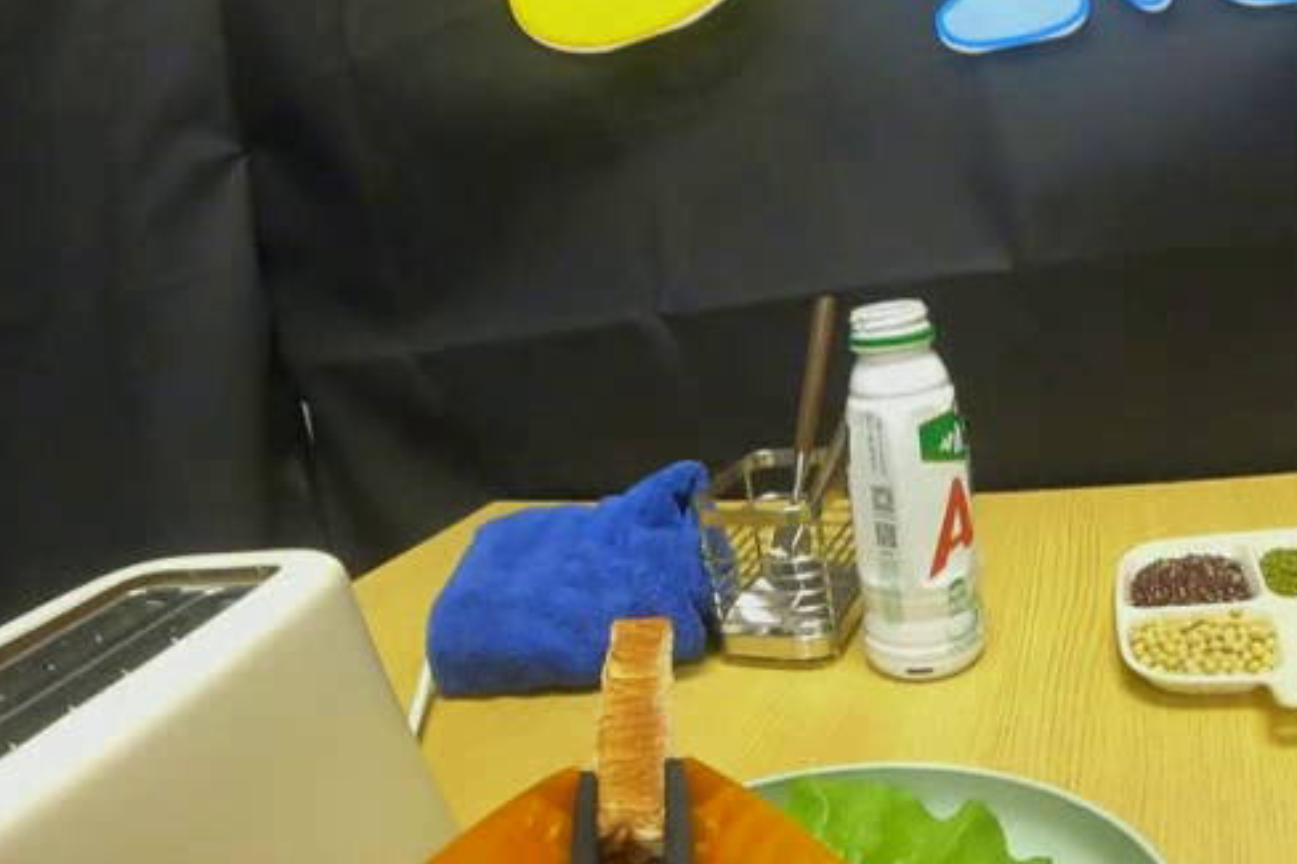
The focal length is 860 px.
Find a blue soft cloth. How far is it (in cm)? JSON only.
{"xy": [572, 564], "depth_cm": 46.6}
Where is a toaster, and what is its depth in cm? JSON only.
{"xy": [123, 804], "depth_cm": 13.7}
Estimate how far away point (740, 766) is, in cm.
34.4
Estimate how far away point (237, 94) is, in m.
0.960
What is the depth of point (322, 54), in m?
0.864
